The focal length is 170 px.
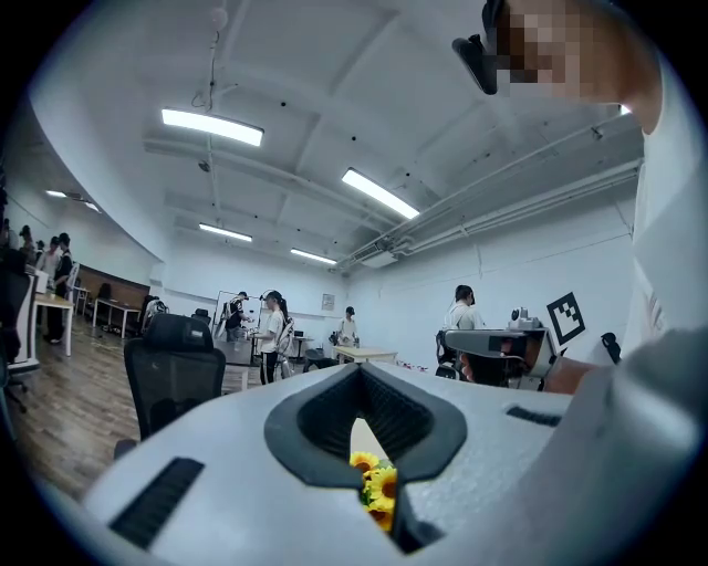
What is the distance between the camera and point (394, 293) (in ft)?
14.122

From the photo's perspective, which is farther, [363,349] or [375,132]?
[363,349]

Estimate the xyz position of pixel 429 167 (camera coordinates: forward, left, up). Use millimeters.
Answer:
(2442, -1288, 1953)

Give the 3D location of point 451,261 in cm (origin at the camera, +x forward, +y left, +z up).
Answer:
(311.2, -195.5, 37.9)

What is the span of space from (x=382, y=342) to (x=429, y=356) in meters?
1.449

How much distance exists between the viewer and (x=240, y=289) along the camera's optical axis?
4421mm

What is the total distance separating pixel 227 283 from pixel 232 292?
1.022 feet

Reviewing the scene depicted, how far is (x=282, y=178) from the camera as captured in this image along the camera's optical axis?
2.631 meters

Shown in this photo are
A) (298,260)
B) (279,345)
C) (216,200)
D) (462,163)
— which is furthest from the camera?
(298,260)

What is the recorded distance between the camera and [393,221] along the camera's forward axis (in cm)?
360.5

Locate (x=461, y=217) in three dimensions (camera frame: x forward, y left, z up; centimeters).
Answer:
(287.7, -210.5, 124.6)

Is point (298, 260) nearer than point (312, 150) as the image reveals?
No

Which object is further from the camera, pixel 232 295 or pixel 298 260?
pixel 298 260

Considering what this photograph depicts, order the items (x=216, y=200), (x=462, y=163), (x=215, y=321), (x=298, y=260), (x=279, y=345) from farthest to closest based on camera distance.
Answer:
(x=298, y=260)
(x=215, y=321)
(x=216, y=200)
(x=462, y=163)
(x=279, y=345)

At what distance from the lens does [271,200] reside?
10.584ft

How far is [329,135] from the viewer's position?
6.665 feet

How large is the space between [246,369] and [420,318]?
3.252 metres

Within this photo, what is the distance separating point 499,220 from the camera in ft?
6.498

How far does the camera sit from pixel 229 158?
6.712ft

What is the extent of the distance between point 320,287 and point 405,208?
13.960 feet

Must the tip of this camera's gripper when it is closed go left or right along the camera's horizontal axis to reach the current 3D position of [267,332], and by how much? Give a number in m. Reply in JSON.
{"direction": "left", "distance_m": 1.108}

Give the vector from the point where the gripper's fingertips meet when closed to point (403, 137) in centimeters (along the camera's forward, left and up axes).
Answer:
(190.2, -71.0, 219.1)

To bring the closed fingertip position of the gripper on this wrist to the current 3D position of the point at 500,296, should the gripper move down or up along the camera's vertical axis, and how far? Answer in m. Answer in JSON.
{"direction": "down", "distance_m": 0.217}

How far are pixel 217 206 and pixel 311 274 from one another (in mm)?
3499

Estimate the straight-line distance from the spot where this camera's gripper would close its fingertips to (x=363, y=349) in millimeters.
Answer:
3573

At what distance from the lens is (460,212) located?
9.520 feet

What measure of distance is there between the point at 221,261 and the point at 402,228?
16.798ft
